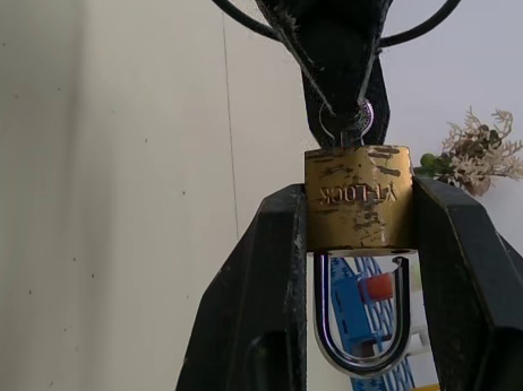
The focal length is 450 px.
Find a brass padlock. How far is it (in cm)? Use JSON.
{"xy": [357, 197], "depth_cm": 9.3}
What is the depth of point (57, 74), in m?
0.241
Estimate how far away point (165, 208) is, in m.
0.291
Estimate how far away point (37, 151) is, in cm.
21.1
